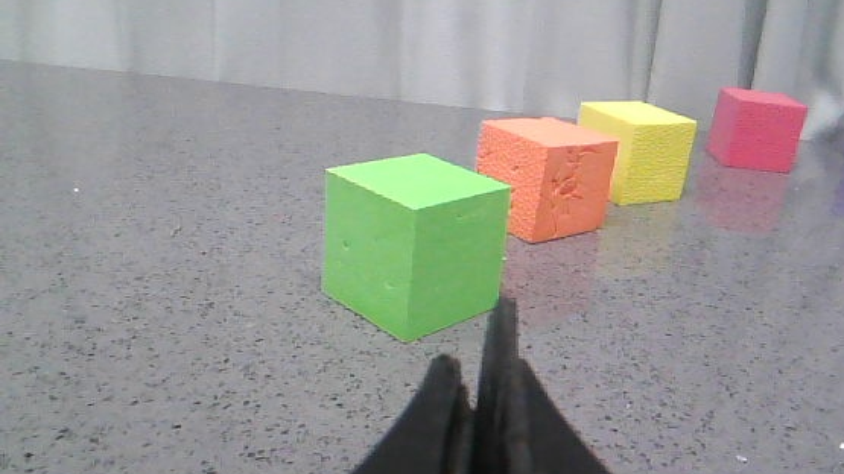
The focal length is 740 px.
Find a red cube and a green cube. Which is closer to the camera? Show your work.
Red cube: pixel (755, 131), depth ≈ 65.2 cm
Green cube: pixel (414, 222), depth ≈ 29.9 cm
Comparison: 29.9 < 65.2
Closer: green cube
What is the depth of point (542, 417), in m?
0.098
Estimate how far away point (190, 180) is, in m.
0.479
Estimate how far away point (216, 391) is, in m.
0.273
